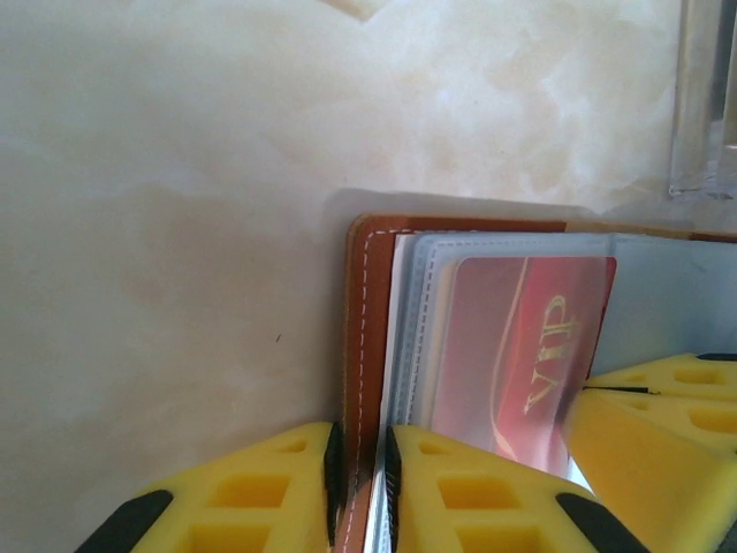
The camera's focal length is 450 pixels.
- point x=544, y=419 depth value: 113mm.
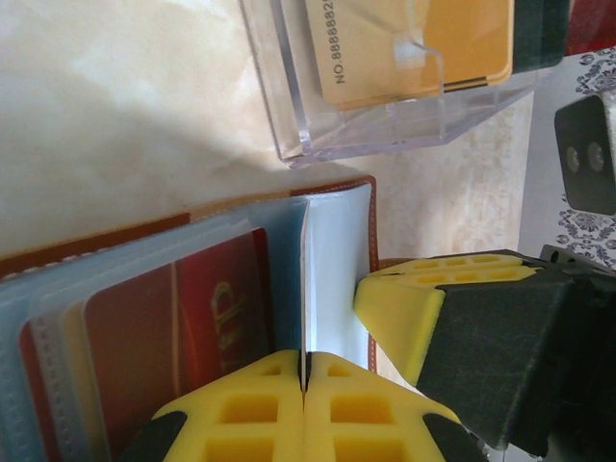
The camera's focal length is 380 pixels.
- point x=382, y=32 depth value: 109mm.
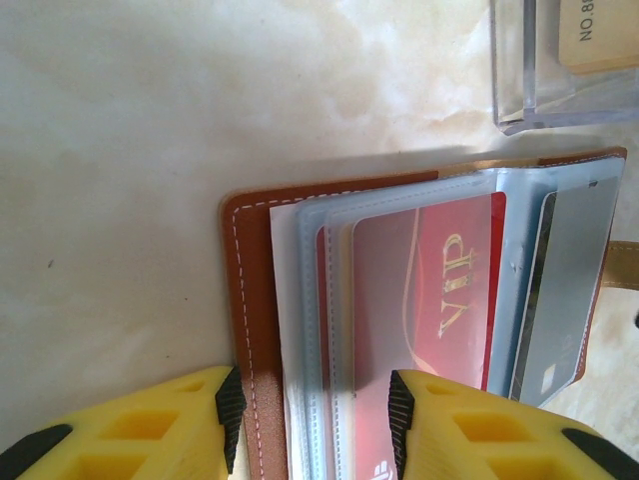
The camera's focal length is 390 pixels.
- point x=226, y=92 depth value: 77mm.
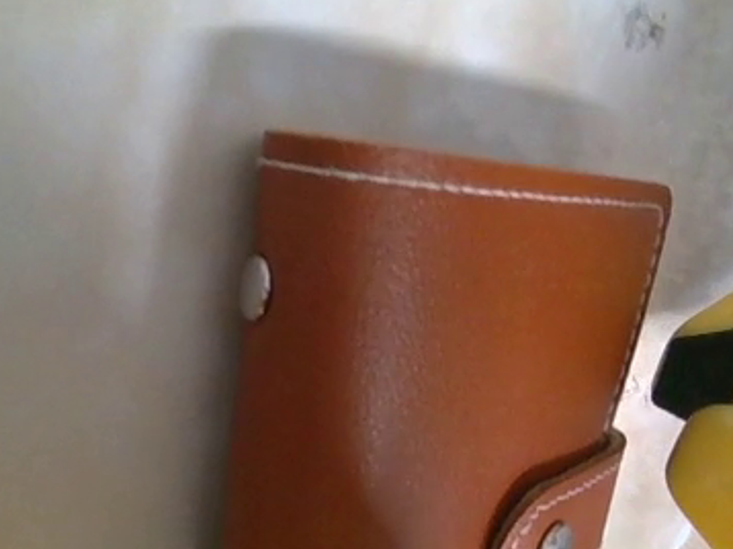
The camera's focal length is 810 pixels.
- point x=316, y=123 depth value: 90mm.
